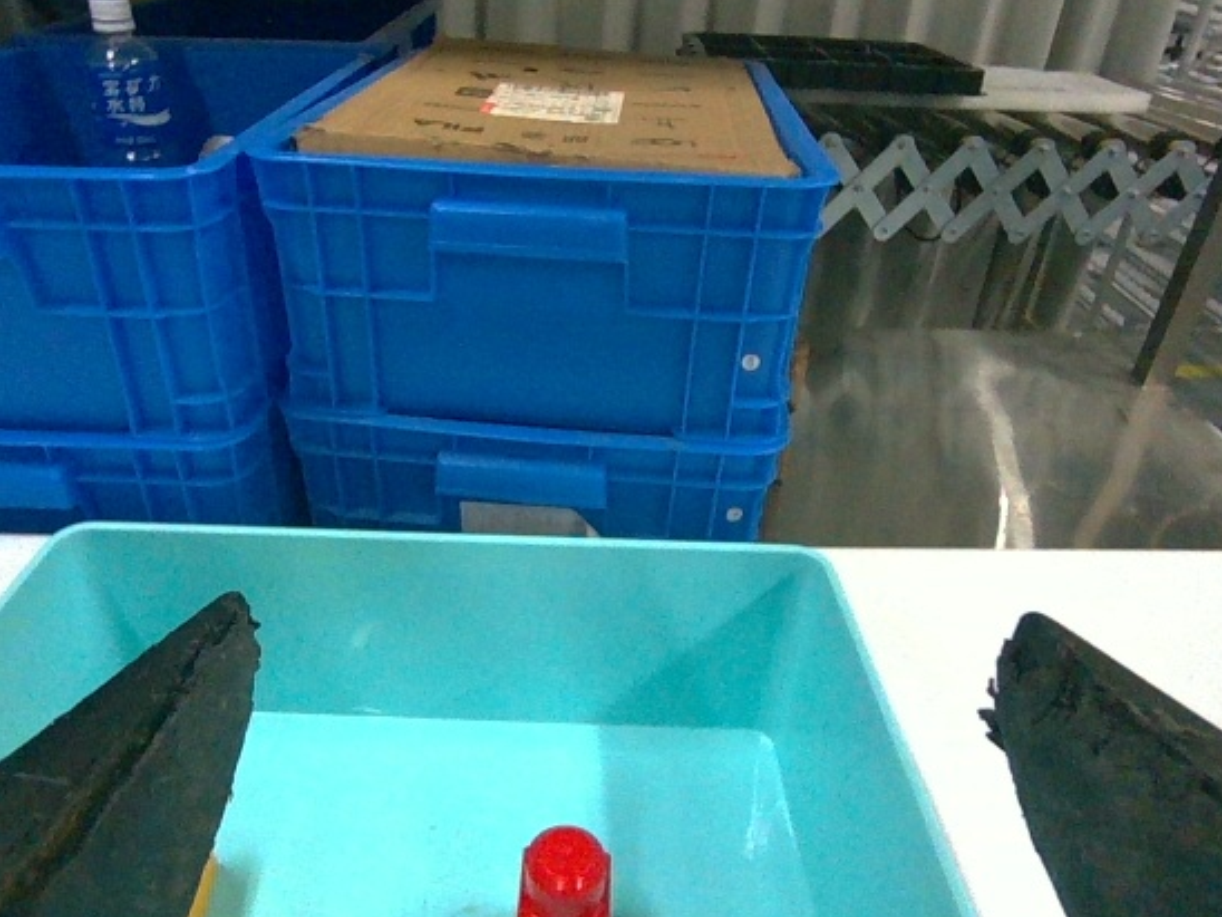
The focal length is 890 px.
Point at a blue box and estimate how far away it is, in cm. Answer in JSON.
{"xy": [855, 643], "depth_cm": 31.5}
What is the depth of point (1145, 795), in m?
0.078
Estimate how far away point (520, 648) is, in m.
0.385
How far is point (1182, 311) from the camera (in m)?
1.153
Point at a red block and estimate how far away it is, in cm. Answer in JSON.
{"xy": [565, 889], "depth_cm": 27.5}
